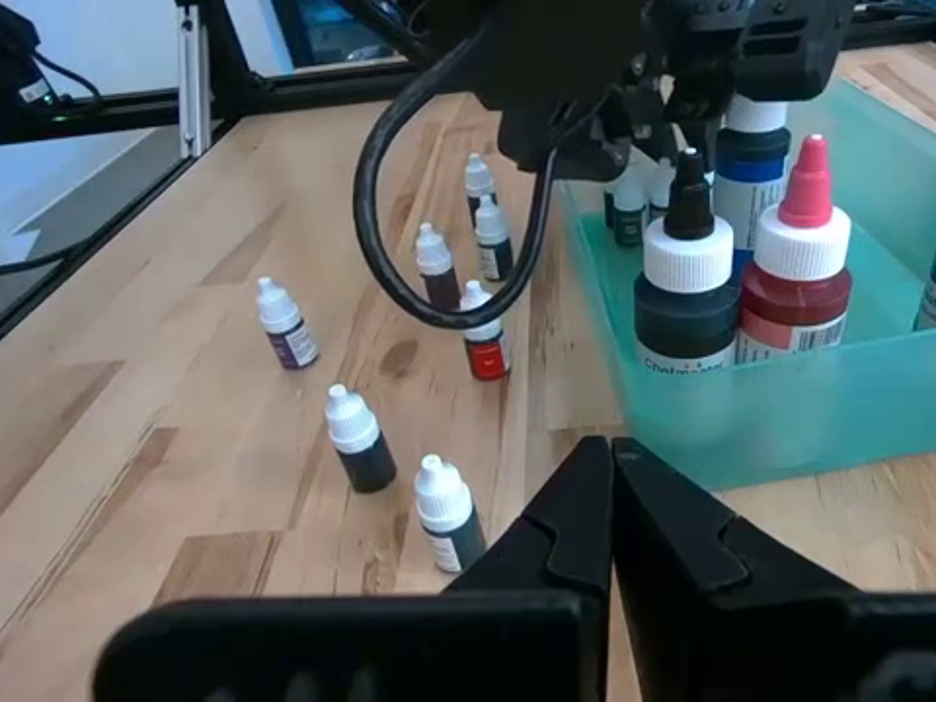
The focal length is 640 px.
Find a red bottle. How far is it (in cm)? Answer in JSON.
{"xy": [798, 279], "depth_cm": 19.7}
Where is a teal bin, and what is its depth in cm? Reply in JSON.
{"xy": [897, 392], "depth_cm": 20.7}
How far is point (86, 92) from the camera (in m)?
0.647
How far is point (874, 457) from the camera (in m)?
0.235
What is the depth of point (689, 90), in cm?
27.6
